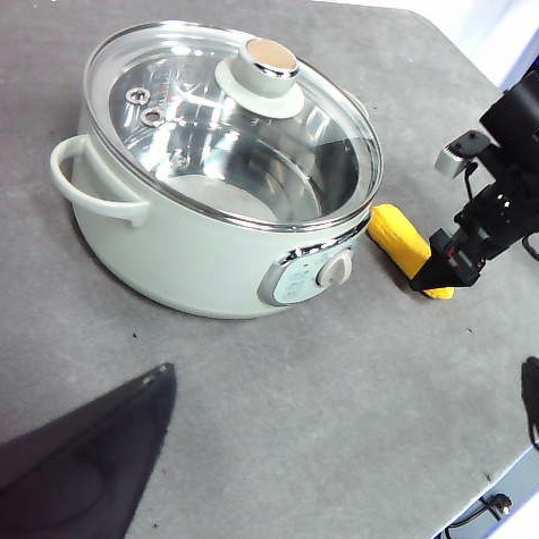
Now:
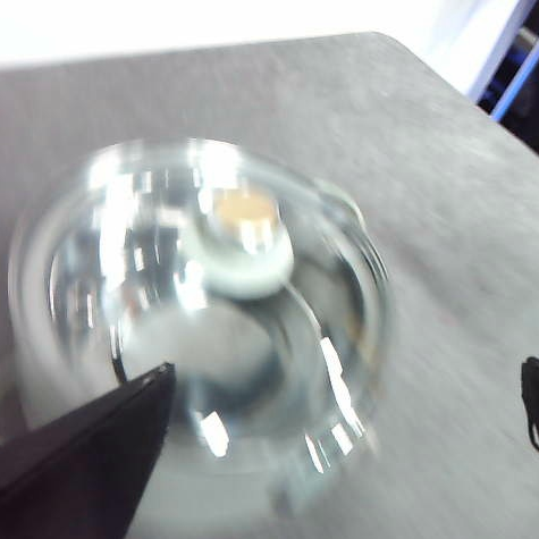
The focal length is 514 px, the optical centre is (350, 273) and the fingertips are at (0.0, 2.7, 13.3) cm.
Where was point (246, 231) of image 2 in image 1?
[269, 71]
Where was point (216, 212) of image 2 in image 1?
[248, 51]
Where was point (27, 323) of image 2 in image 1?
[96, 112]
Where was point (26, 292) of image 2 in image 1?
[95, 93]
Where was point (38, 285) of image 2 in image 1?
[104, 92]
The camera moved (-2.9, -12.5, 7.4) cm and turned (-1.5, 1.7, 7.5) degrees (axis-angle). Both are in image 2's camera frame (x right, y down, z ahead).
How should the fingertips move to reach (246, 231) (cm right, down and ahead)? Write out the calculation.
In image 1: (269, 71)
Lens distortion: small
With the camera's turn undone = (269, 71) rotated by (1.5, -1.7, -7.5) degrees = (225, 68)
Shift in y = 68 - 231 = -163 px
Pixels from centre = 68 - 273 = -205 px
Depth = (focal length · move down - pixels from centre · move ahead) / shift = (514 · (-12.5) - (-205) · 7.4) / (-163) = (-6425 - (-1517)) / (-163) = -4908 / (-163) = 30.1 cm
Right of the camera = (x - centre x) · depth / focal length = (246 - 350) · 30.1 / 514 = -6.1 cm
Down from the camera = (y - centre y) · depth / focal length = (231 - 273) · 30.1 / 514 = -2.5 cm
From the fingertips = (right, down, depth) - fingertips = (-6.1, -2.5, 30.1) - (0.0, 2.7, 13.3) = (-6.1, -5.2, 16.8) cm
Is that point where the fingertips would close? no
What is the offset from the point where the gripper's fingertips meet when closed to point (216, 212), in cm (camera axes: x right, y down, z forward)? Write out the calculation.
In image 1: (248, 51)
Lens distortion: small
With the camera's turn undone = (248, 51) rotated by (1.5, -1.7, -7.5) degrees = (201, 50)
Shift in y = 50 - 212 = -162 px
Pixels from centre = 50 - 273 = -223 px
Depth = (focal length · move down - pixels from centre · move ahead) / shift = (514 · (-12.5) - (-223) · 7.4) / (-162) = (-6425 - (-1650.2)) / (-162) = -4774.8 / (-162) = 29.5 cm
Right of the camera = (x - centre x) · depth / focal length = (216 - 350) · 29.5 / 514 = -7.7 cm
Down from the camera = (y - centre y) · depth / focal length = (212 - 273) · 29.5 / 514 = -3.5 cm
From the fingertips = (right, down, depth) - fingertips = (-7.7, -3.5, 29.5) - (0.0, 2.7, 13.3) = (-7.7, -6.2, 16.2) cm
Is that point where the fingertips would close? no
